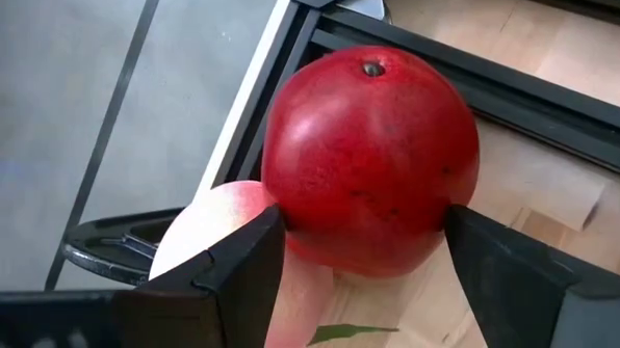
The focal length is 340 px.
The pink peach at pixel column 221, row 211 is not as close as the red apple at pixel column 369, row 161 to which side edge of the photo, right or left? Right.
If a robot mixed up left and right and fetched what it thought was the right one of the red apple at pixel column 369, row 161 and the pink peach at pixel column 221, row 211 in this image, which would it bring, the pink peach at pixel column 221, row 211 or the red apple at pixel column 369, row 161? The pink peach.
